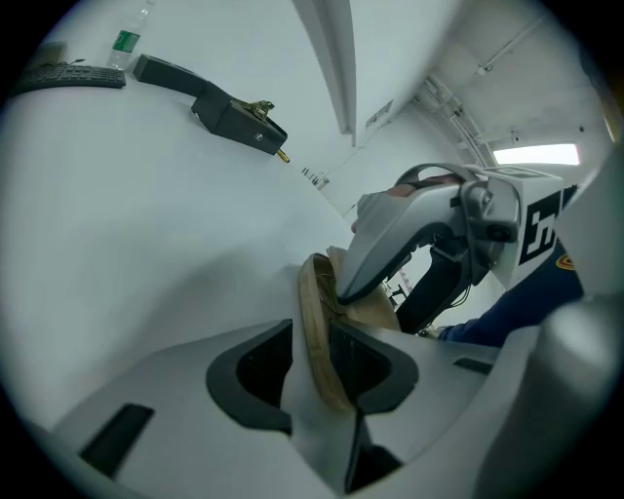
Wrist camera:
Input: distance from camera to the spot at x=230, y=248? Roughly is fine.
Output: roughly 121mm
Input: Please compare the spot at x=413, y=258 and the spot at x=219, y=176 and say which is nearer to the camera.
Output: the spot at x=219, y=176
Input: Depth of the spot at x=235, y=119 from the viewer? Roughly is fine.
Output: roughly 221mm
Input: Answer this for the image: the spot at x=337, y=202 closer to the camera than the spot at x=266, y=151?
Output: no
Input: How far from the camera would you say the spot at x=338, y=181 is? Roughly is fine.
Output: roughly 2715mm
